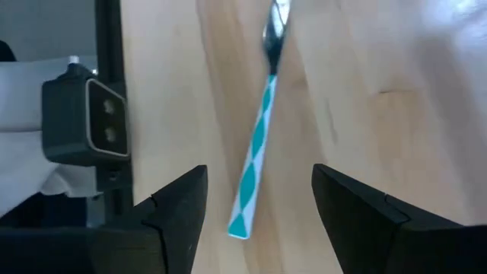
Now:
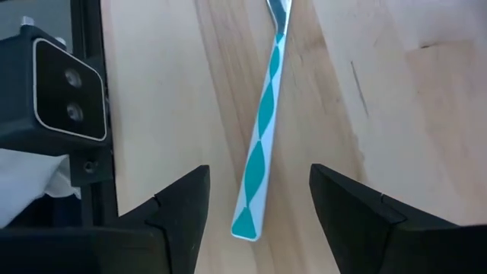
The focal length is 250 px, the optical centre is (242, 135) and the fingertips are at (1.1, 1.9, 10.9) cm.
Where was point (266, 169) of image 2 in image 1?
[256, 185]
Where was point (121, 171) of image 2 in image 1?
[137, 180]
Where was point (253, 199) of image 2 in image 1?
[245, 207]
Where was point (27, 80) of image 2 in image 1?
[83, 113]
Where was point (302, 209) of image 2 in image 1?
[283, 218]
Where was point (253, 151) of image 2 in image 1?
[247, 170]
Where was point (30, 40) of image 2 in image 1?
[85, 81]
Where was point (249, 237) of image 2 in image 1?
[242, 236]
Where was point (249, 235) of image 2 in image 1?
[242, 235]
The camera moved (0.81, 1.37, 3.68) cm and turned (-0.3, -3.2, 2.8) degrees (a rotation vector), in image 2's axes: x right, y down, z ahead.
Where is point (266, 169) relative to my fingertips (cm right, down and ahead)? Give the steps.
Match in image 1: (256, 185)
Lens distortion: small
Corrected for the turn = (256, 185) rotated by (0.3, 3.2, -2.8) degrees = (272, 183)
Disparity in y = 183 - 169 = 14 px
Pixels from centre = 183 - 135 = 48 px
Depth = (focal length · move down - pixels from centre · move ahead) / disparity = (250 · 1.37 - 48 · 3.68) / 14 = (342.5 - 176.64) / 14 = 165.86 / 14 = 11.8 cm
Right of the camera = (x - centre x) · depth / focal length = (266 - 242) · 11.8 / 250 = 1.1 cm
Down from the camera = (y - centre y) · depth / focal length = (169 - 135) · 11.8 / 250 = 1.6 cm
Offset = (right, down, depth) - fingertips = (1.1, 1.6, 11.8) - (1.1, 1.9, 10.9) = (0.0, -0.3, 0.9) cm
Between the fingers? maybe
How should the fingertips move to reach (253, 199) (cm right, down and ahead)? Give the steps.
Match in image 1: (245, 207)
Lens distortion: small
Corrected for the turn = (245, 207) rotated by (0.3, 3.2, -2.8) degrees = (262, 205)
Disparity in x = 262 - 253 = 9 px, too small to triangulate
Estimated depth ≈ 12.4 cm
Right of the camera = (x - centre x) · depth / focal length = (253 - 242) · 12.4 / 250 = 0.5 cm
Down from the camera = (y - centre y) · depth / focal length = (199 - 135) · 12.4 / 250 = 3.2 cm
Offset = (right, down, depth) - fingertips = (0.5, 3.2, 12.4) - (1.1, 1.9, 10.9) = (-0.6, 1.3, 1.5) cm
Between the fingers? maybe
